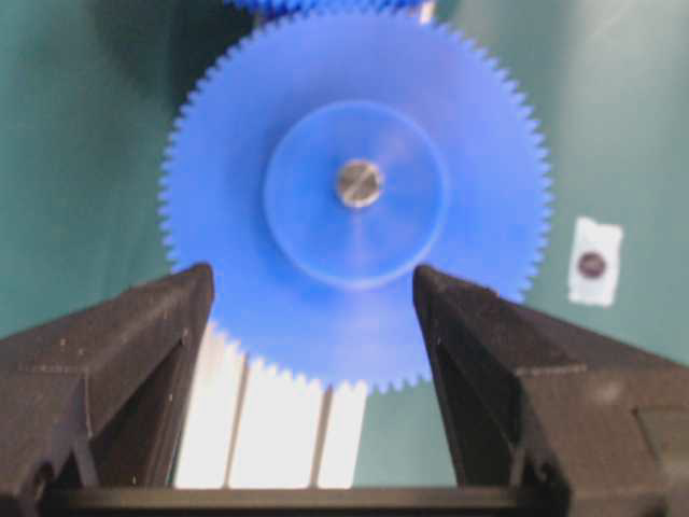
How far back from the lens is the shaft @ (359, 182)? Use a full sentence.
The shaft @ (359, 182) appears at a camera distance of 197 mm.
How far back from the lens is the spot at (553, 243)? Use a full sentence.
The spot at (553, 243) appears at a camera distance of 249 mm.
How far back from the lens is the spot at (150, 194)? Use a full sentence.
The spot at (150, 194) appears at a camera distance of 253 mm.
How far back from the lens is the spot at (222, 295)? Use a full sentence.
The spot at (222, 295) appears at a camera distance of 211 mm.
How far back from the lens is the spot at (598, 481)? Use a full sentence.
The spot at (598, 481) appears at a camera distance of 88 mm.
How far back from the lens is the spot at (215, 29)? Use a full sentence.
The spot at (215, 29) appears at a camera distance of 262 mm.
